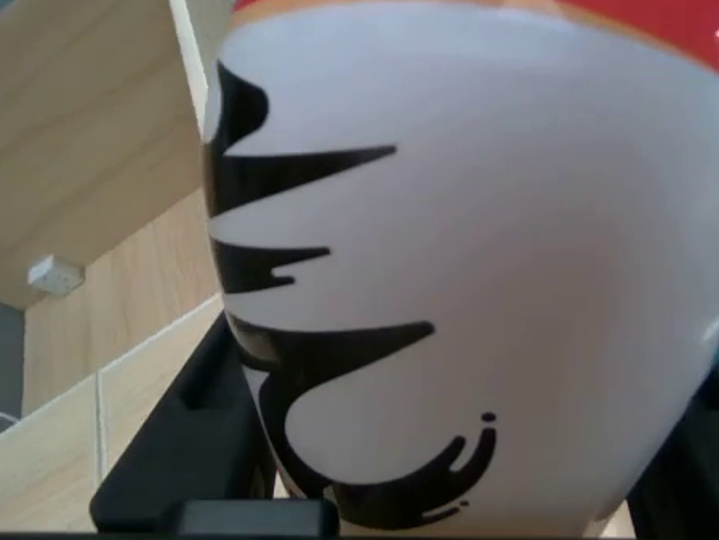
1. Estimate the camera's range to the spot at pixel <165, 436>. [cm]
Somewhere near 7.8 cm.
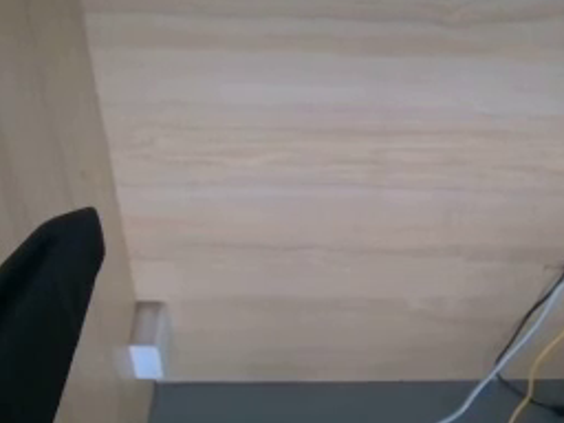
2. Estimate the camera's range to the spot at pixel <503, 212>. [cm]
Somewhere near 91.9 cm.
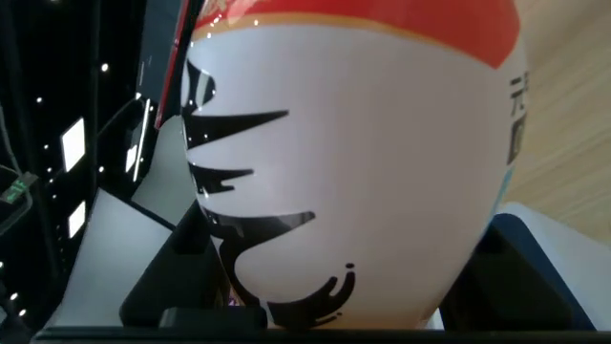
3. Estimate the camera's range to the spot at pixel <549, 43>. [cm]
Somewhere near 26.2 cm.
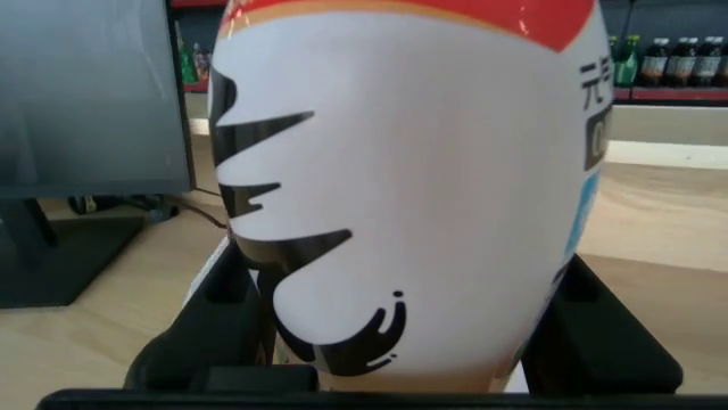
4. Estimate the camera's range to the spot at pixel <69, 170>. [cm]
Somewhere near 41.6 cm.
